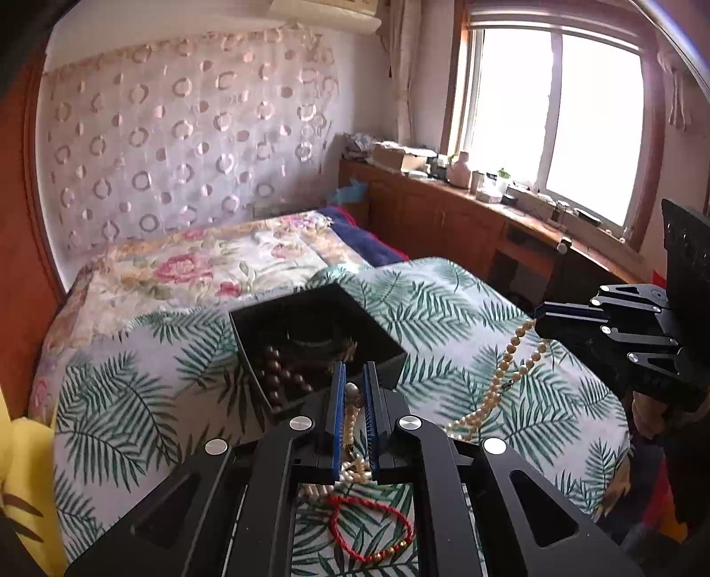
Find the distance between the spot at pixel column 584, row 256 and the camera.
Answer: 536 millimeters
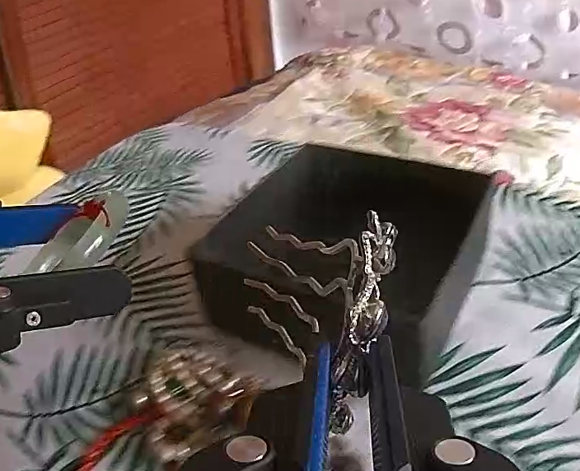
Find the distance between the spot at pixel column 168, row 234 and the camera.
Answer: 371 millimeters
